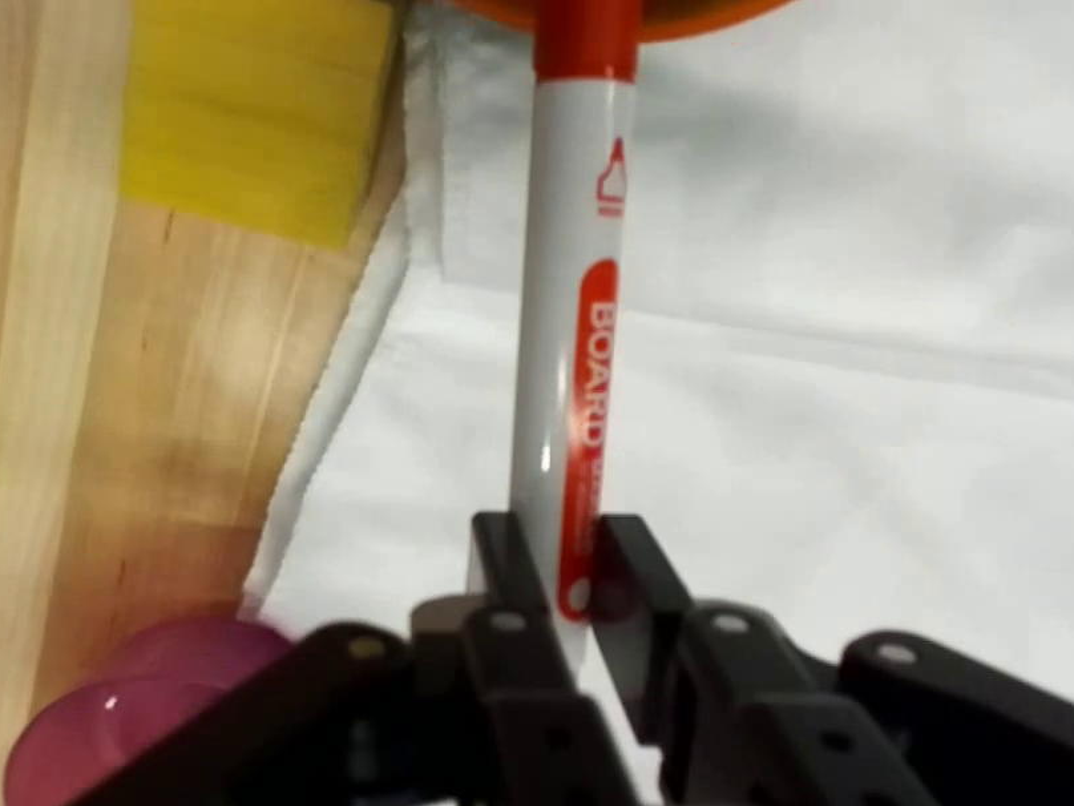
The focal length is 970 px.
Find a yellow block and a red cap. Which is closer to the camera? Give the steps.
Yellow block: at (258, 112), depth ~ 20.0 cm
Red cap: at (586, 40), depth ~ 14.5 cm
Compare the depths: 14.5 < 20.0
Answer: red cap
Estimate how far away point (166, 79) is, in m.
0.198
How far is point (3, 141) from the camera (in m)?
0.257
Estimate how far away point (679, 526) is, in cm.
28.6
